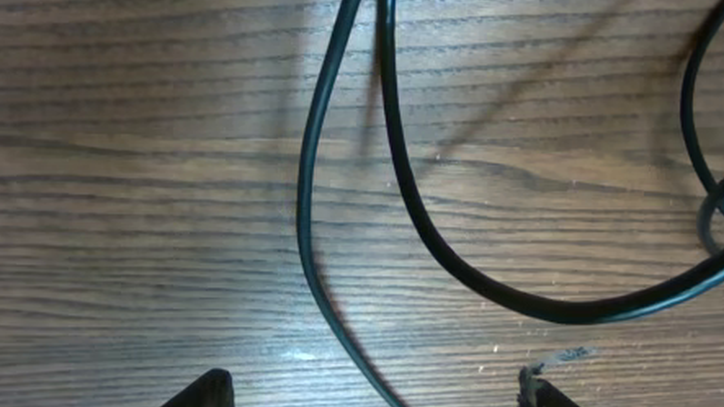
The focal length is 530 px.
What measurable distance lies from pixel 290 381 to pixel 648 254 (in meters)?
0.153

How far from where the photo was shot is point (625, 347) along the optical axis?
0.747ft

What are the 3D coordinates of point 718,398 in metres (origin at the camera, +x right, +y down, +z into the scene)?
(0.175, 0.096, 0.250)

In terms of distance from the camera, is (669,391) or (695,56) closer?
(695,56)

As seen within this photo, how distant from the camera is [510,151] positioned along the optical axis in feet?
0.612

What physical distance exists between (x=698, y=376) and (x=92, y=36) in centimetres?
28.4

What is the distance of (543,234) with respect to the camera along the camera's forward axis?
0.201 m

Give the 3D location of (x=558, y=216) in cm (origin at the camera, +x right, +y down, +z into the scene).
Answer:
(7.5, 0.5, 19.9)

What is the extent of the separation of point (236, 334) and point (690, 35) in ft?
0.637

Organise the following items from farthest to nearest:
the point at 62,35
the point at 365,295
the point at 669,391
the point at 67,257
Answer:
the point at 669,391 → the point at 365,295 → the point at 67,257 → the point at 62,35

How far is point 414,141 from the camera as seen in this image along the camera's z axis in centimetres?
18.0

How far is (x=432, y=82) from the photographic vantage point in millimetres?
174

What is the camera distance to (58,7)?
0.150 meters

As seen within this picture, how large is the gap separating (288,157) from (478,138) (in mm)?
65

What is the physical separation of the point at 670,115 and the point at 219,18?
6.36 inches

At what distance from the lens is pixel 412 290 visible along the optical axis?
19.9 centimetres

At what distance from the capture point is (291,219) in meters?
0.182

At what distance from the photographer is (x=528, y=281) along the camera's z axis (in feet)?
0.679

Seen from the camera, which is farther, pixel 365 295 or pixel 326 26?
pixel 365 295

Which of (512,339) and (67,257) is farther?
(512,339)

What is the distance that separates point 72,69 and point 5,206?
4.8 cm

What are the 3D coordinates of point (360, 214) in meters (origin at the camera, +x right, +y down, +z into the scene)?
(0.000, 0.004, 0.185)

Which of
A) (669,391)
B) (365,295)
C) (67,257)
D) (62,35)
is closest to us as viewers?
(62,35)
